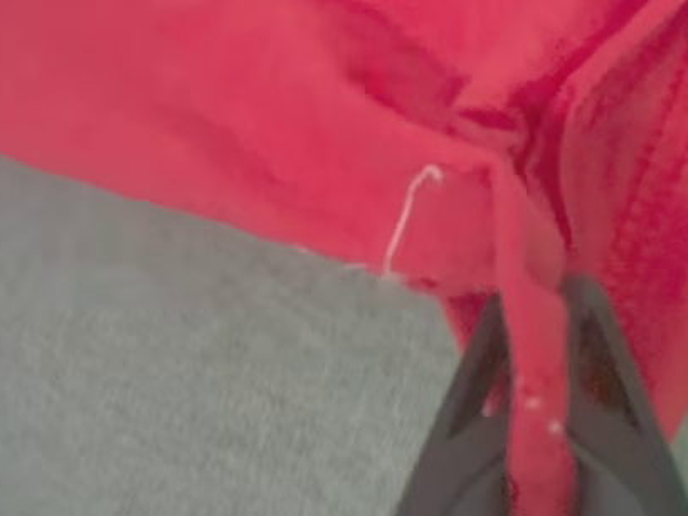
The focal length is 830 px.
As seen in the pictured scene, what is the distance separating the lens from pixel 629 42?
114 mm

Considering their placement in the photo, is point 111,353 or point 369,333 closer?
point 369,333

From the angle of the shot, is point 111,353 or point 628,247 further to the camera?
point 111,353

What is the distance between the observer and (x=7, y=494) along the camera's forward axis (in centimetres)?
21.1

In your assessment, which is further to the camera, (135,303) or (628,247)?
(135,303)

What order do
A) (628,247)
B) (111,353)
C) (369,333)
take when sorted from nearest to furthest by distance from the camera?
(628,247), (369,333), (111,353)

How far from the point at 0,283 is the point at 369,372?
0.101 m

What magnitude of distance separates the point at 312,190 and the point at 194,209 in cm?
3.2

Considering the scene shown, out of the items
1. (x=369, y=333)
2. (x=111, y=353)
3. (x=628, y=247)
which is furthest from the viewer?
(x=111, y=353)

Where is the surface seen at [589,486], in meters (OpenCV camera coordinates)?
(0.021, 0.020, 0.071)

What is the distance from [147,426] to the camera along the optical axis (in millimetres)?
185

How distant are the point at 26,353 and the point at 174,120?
0.234 feet

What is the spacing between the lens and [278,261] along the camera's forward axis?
0.163m

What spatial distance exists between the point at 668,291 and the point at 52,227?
0.137 metres

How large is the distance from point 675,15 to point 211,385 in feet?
0.369

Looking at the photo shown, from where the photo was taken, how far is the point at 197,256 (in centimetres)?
17.4

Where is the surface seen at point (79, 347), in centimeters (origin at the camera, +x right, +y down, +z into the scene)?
(-5.4, 1.8, 19.5)

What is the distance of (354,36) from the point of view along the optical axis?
14.6 centimetres

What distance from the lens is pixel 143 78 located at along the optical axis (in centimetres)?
17.2

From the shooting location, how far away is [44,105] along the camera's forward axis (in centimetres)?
18.5

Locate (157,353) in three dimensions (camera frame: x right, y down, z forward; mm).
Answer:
(-36, 19, 182)

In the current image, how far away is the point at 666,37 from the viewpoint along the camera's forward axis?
0.378 feet

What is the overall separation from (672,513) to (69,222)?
15.7 cm
